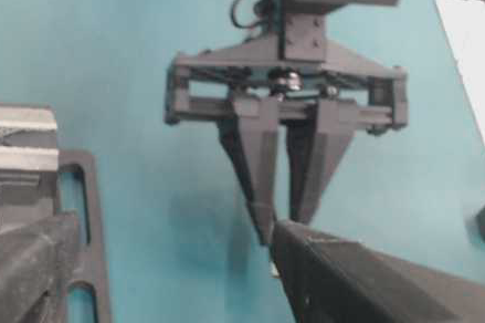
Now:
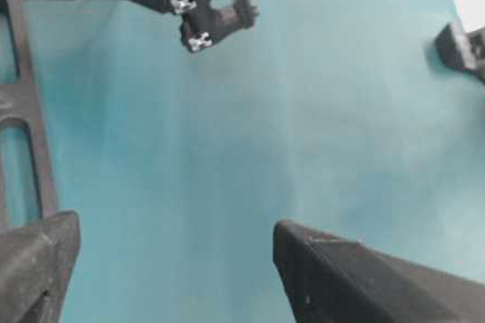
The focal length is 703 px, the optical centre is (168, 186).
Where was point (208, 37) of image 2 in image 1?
moved
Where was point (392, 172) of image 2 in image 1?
out of view
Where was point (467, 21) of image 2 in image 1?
out of view
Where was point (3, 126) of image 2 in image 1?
[72, 288]
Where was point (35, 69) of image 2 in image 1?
[104, 233]
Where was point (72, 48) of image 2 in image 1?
[137, 213]
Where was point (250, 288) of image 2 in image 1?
out of view
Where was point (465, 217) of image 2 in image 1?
out of view
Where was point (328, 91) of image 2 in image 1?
hidden
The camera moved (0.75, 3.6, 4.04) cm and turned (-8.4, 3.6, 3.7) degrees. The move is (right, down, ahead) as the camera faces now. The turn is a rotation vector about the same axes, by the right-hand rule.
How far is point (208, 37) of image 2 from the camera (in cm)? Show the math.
In image 1: it moved, so can't triangulate
Depth ≈ 38.8 cm
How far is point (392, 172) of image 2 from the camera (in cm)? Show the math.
In image 1: out of view, so can't triangulate
Depth ≈ 43.7 cm
